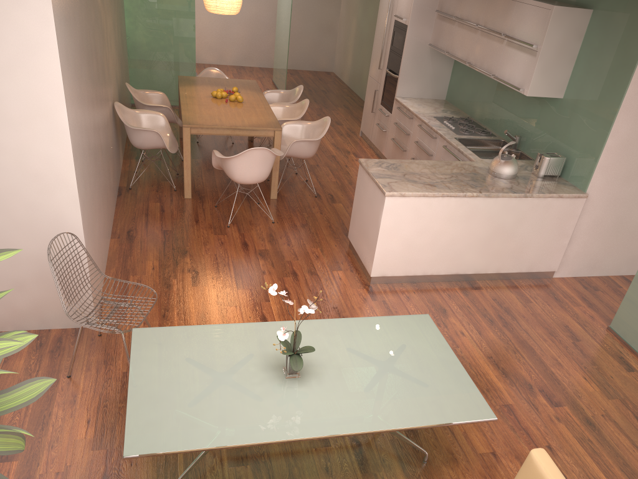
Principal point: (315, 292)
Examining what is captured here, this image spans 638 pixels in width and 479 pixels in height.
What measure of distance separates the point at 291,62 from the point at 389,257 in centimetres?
871

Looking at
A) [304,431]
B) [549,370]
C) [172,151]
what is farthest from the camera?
[172,151]

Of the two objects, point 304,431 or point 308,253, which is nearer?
point 304,431

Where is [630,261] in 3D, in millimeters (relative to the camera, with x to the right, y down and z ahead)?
(3166, -321, 5524)

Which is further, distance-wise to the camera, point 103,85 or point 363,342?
point 103,85

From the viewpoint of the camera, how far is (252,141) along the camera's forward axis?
780 cm

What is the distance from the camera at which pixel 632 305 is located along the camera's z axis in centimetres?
450

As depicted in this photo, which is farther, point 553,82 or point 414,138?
point 414,138

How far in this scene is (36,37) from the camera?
2.94 meters

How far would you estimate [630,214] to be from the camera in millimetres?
5184

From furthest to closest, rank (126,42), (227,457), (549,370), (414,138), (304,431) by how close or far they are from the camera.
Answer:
(126,42), (414,138), (549,370), (227,457), (304,431)

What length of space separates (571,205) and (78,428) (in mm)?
4355

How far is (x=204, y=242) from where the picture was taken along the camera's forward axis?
525 centimetres

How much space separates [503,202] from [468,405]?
241cm

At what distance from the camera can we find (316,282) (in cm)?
487

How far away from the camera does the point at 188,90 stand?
21.8 ft

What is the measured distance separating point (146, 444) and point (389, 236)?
9.32 feet

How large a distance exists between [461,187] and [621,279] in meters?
2.16

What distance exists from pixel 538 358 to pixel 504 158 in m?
1.85

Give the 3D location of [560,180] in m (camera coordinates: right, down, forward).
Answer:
(2.29, -1.05, 5.12)

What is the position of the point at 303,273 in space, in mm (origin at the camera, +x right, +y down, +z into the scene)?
(-107, -176, 4969)

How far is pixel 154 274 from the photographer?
470 cm

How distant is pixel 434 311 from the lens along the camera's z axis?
15.4 ft
